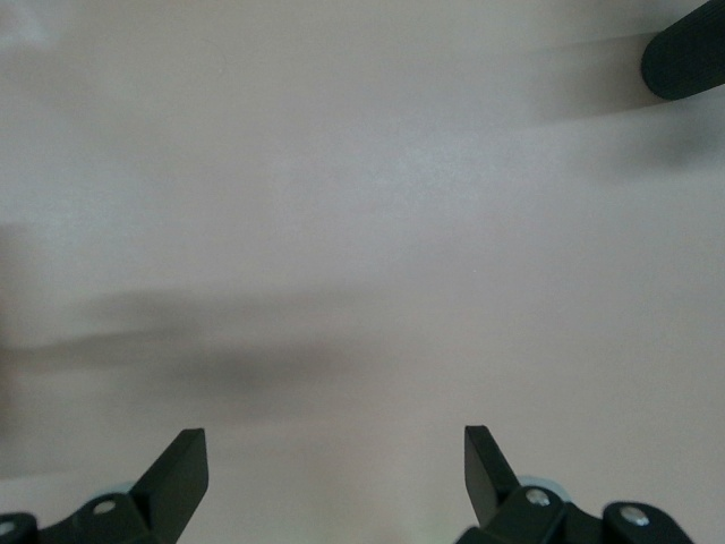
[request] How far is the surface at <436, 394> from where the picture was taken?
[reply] 0.661 m
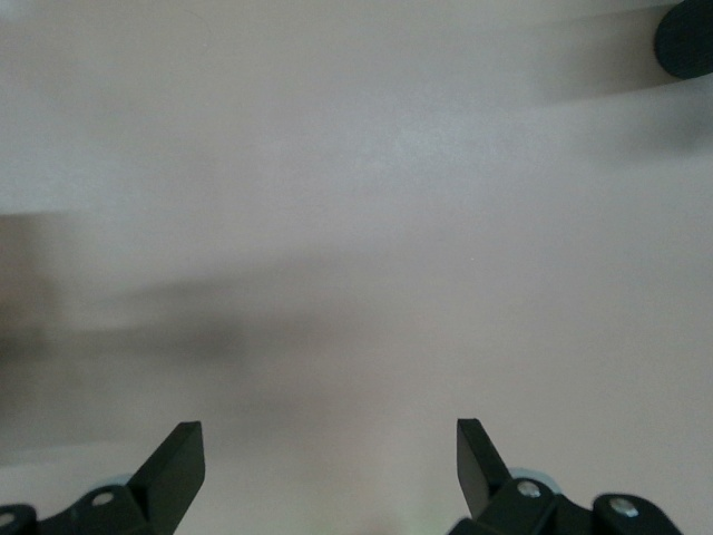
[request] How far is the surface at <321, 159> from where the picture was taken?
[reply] 0.582 m
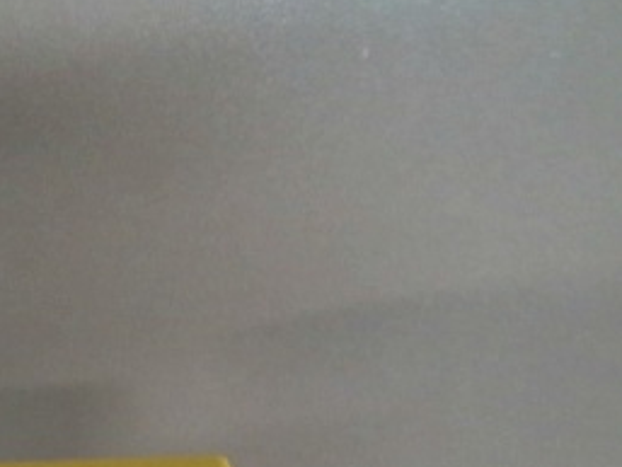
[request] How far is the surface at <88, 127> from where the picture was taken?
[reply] 0.209 m
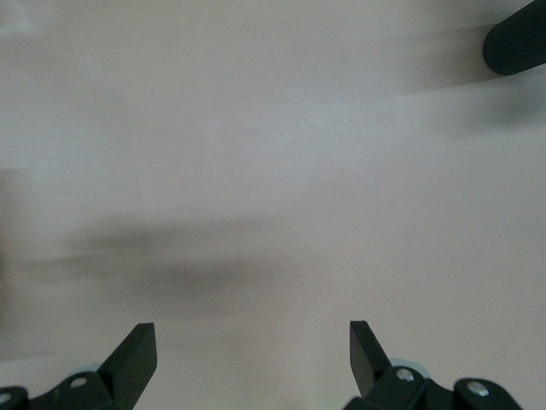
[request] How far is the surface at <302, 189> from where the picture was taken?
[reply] 0.635 m
